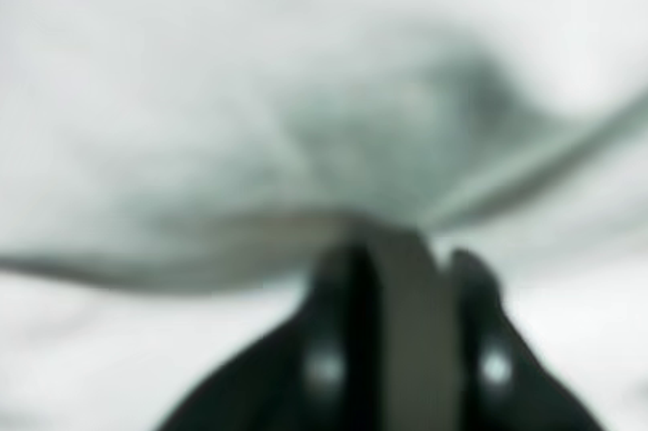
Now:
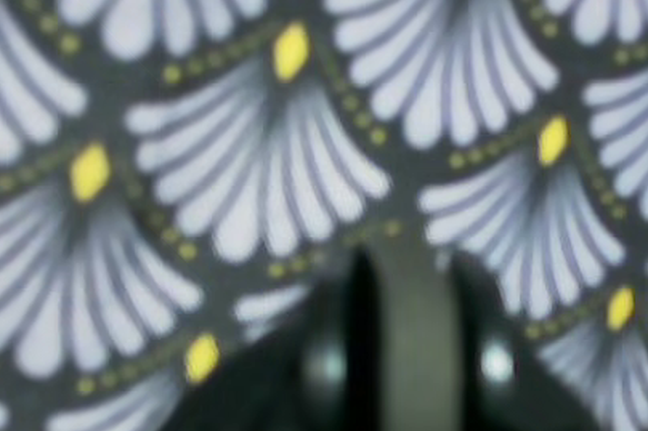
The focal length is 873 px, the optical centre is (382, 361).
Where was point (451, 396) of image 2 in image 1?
moved
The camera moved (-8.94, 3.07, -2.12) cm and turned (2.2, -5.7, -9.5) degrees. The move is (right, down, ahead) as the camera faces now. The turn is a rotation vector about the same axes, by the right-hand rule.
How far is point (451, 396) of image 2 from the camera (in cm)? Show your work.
Same point in image 1: it moved, so can't triangulate
Depth ≈ 9.4 cm
